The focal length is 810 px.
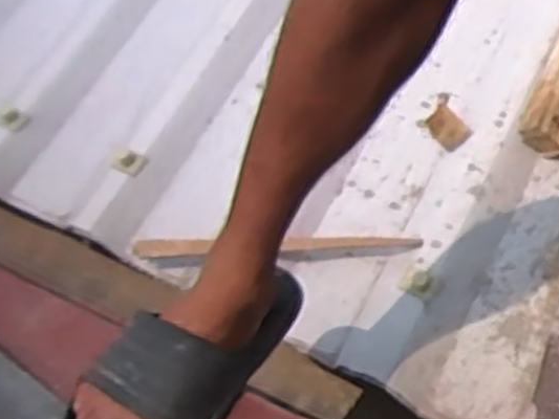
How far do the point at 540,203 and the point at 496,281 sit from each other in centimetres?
12.6

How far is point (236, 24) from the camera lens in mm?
1222

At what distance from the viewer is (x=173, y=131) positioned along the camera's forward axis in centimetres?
115.3

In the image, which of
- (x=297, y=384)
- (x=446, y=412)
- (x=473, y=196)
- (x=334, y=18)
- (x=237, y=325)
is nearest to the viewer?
(x=334, y=18)

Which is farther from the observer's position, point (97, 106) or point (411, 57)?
point (97, 106)

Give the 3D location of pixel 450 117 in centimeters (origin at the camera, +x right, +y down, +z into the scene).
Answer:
(23.0, -12.3, 108.2)

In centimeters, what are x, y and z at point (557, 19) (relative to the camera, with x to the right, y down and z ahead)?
(39.0, -26.7, 112.6)

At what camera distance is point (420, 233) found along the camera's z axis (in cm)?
100.3

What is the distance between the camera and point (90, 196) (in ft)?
3.618

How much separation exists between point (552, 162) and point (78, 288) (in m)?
0.734

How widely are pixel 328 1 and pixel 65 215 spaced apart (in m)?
0.740

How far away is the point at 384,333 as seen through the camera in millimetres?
949

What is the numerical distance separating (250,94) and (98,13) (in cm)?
32.4

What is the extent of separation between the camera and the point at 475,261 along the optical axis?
38.48 inches

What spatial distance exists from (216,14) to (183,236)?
37.3cm

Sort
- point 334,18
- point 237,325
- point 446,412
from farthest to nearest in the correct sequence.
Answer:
point 446,412 > point 237,325 > point 334,18

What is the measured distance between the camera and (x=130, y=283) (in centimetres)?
130.8

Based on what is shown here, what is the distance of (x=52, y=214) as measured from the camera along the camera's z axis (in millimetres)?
1190

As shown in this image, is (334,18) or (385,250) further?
(385,250)

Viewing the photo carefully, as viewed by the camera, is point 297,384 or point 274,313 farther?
point 297,384

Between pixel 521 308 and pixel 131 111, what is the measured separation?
0.614 meters

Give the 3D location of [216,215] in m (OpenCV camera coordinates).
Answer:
(-0.087, 0.008, 1.127)

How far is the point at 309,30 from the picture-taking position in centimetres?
55.1
